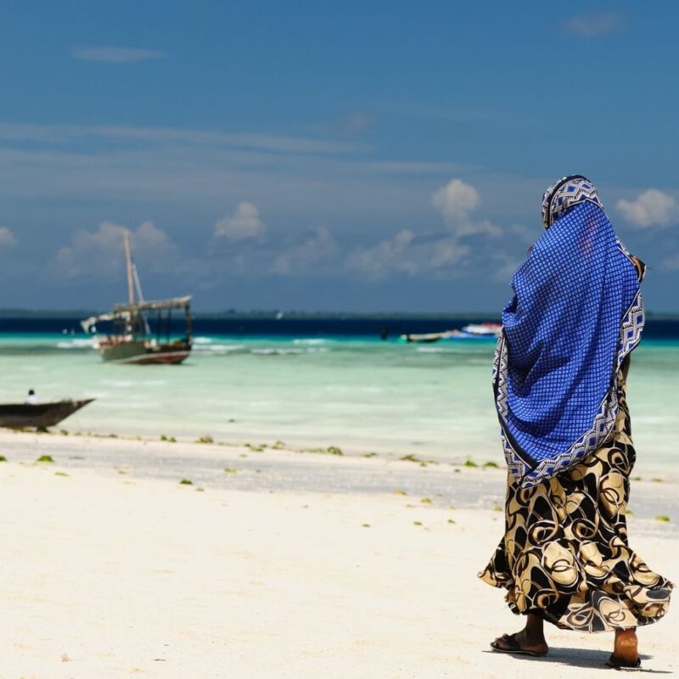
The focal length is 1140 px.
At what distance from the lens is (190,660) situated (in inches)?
189

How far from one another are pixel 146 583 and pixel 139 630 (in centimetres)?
122

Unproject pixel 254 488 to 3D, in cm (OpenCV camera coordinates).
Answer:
(-99, 173, 1325)

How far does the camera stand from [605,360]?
16.9 feet

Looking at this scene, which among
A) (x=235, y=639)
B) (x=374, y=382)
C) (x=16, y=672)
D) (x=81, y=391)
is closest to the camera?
(x=16, y=672)

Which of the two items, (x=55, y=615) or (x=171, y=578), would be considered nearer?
(x=55, y=615)

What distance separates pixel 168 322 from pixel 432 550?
55092 millimetres

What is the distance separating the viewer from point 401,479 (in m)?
15.2

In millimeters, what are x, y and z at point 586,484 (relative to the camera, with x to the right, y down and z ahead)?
(1107, 650, 5129)

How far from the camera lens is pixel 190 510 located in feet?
32.6

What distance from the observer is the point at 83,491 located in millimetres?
10711

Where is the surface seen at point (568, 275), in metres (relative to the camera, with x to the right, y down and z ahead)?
(1.04, -0.29, 5.19)

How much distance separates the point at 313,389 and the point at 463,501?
3008 cm

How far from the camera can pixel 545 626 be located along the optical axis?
20.3 ft

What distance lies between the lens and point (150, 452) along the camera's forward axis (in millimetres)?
17625

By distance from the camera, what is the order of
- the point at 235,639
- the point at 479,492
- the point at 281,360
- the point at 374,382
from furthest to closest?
the point at 281,360, the point at 374,382, the point at 479,492, the point at 235,639

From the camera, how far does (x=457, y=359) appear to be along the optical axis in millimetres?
75062

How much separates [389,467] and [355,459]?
1444 mm

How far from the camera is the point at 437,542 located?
917 cm

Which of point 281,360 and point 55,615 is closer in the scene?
point 55,615

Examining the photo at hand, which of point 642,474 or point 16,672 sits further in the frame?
point 642,474

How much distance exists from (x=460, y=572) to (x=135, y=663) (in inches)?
142

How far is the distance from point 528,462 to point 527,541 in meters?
0.36
